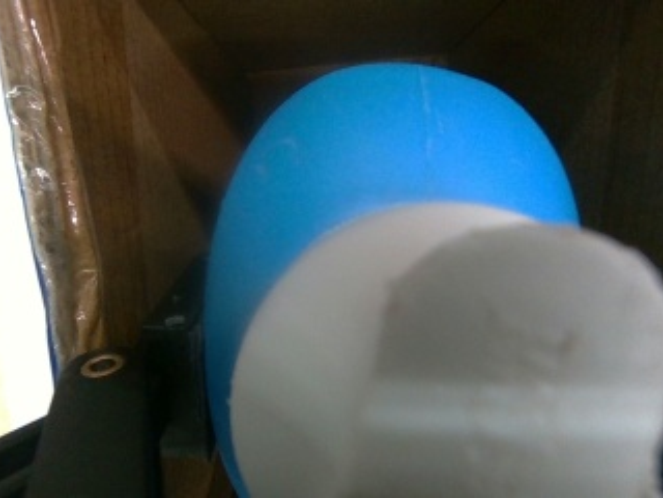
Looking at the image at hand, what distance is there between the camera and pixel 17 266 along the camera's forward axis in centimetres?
24.3

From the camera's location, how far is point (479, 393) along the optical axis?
0.195ft

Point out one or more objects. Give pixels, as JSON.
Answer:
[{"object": "blue ball", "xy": [394, 177]}, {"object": "brown inner walls", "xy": [114, 206]}]

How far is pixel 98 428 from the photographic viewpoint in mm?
65

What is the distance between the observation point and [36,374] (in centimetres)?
25.9

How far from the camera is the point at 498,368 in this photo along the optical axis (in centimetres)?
6.0

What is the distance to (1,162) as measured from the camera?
23.0 centimetres

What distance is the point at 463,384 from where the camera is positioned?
0.196 feet

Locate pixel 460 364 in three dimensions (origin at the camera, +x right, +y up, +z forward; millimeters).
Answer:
(17, -15, 60)

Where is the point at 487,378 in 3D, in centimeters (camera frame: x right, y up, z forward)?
(2.1, -1.7, 6.0)

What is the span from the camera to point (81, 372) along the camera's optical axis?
0.074m
